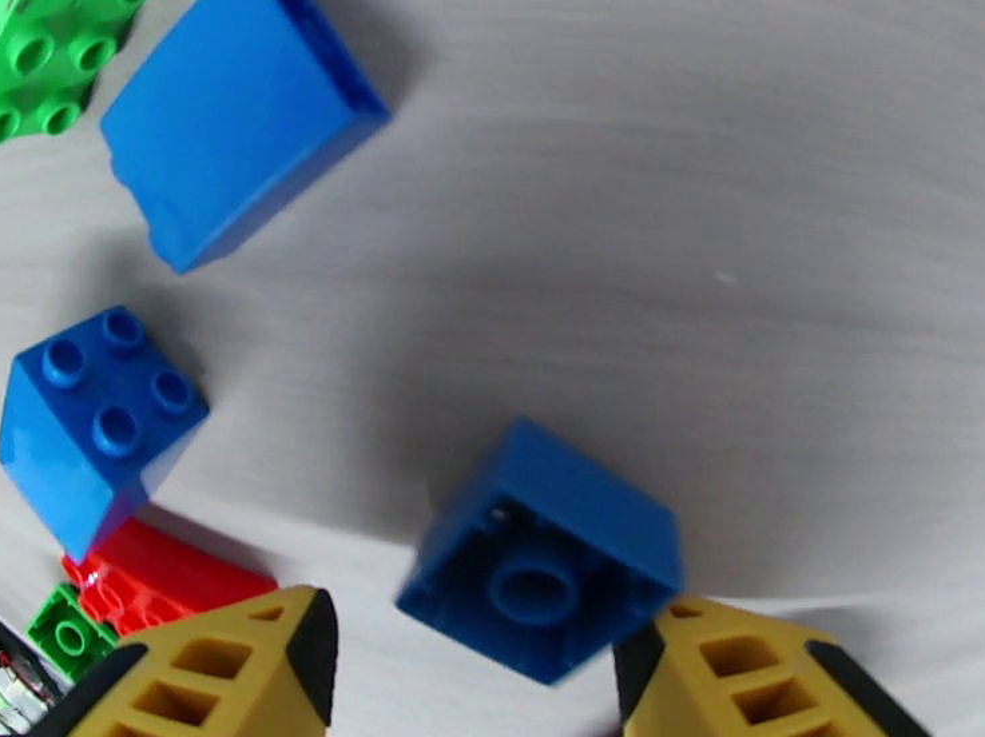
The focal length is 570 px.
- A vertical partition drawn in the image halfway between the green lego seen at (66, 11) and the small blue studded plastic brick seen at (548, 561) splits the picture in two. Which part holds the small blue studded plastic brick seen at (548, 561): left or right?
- right
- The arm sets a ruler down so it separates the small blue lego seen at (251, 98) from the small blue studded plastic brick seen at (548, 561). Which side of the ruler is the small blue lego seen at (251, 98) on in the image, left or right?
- left
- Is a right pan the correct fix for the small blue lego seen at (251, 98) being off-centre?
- no
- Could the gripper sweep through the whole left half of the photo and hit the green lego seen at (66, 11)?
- yes
